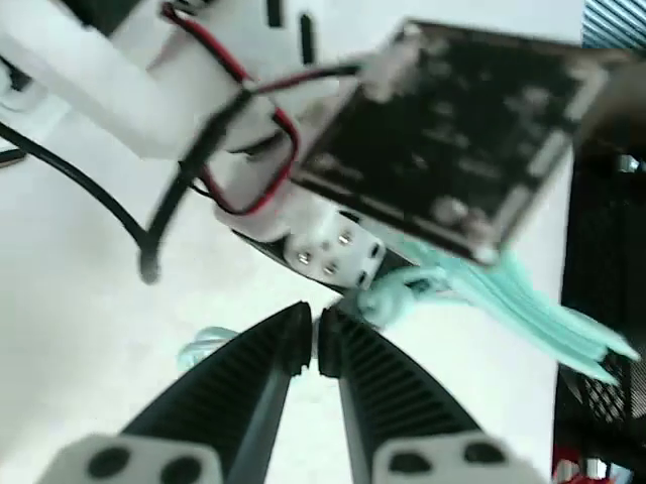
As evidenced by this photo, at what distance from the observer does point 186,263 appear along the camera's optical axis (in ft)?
0.924

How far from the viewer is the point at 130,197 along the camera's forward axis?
0.265m

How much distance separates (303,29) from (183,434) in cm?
11.4

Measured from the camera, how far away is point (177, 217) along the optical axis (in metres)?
0.278

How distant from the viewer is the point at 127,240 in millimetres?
264

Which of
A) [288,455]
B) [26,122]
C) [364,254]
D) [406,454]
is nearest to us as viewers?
[406,454]

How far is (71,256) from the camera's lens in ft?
0.818

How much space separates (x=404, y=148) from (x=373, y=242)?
0.239 ft

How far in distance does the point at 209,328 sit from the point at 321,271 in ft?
0.540

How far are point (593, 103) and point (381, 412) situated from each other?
68 mm

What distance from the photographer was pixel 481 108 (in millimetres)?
80

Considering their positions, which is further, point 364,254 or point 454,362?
point 454,362

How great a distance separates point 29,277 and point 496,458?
0.248 metres

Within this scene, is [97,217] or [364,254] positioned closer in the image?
[364,254]

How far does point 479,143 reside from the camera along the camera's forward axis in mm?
78

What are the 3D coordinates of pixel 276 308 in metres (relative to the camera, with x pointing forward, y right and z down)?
(0.314, -0.039, 0.045)

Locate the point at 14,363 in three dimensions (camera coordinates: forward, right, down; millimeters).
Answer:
(235, -165, 63)

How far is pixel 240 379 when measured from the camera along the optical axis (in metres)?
0.101

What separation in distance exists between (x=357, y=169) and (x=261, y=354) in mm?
53

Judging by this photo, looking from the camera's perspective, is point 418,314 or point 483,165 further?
point 418,314

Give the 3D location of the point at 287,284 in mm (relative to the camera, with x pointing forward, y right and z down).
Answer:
(317, -32, 30)

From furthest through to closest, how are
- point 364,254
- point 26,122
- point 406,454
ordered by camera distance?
1. point 26,122
2. point 364,254
3. point 406,454

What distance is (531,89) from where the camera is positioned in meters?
0.078
